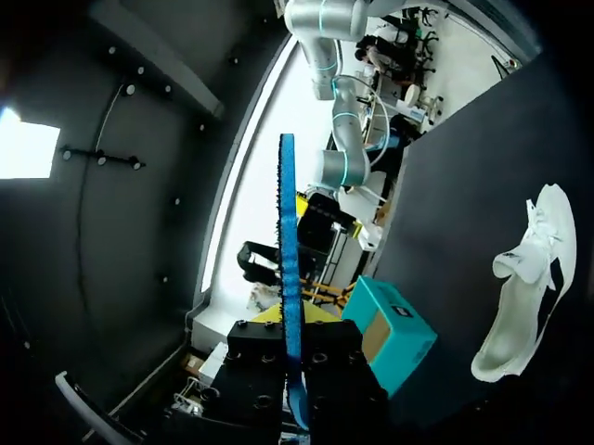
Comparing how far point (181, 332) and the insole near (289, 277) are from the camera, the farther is point (181, 332).
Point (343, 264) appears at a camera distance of 3.2 m.
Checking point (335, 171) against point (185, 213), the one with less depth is point (335, 171).
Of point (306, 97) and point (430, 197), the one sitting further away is point (306, 97).
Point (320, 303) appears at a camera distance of 2.9 m.
